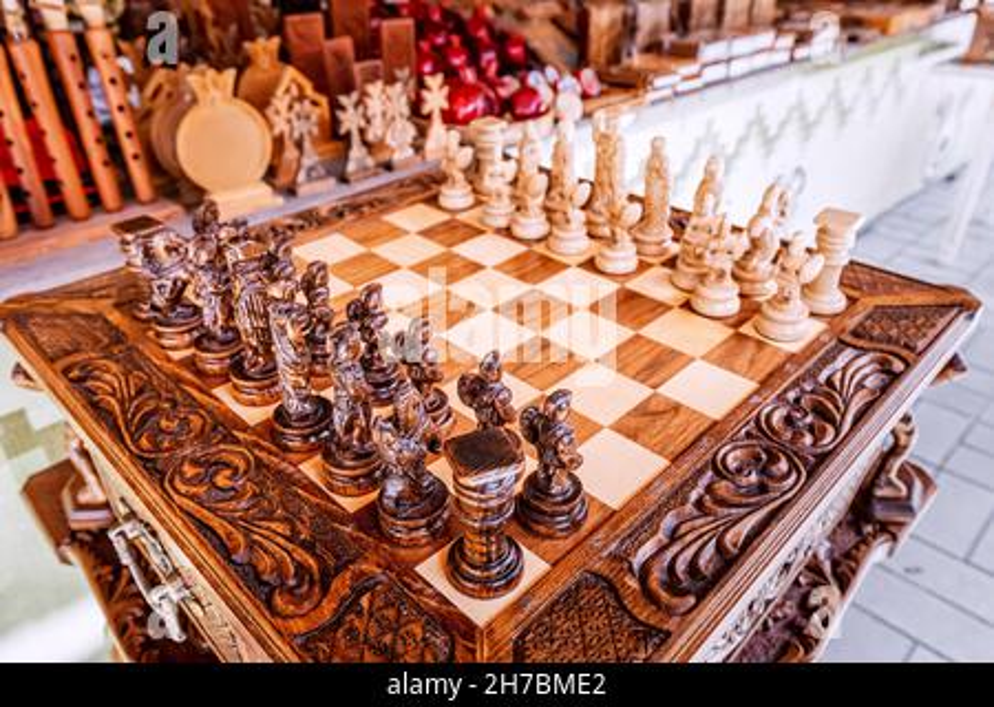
the dark wooden chess piece @ [484, 511] vs the chess king @ [297, 381] nearer: the dark wooden chess piece
the wooden carved figurine @ [350, 418] actual length: 9.8 centimeters
the wooden carved figurine @ [350, 418] depth from viewpoint: 55.6 centimeters
real length of the dark wooden chess piece @ [484, 511]: 8.5 centimeters
the chess king @ [297, 381] length estimate: 9.0 centimeters
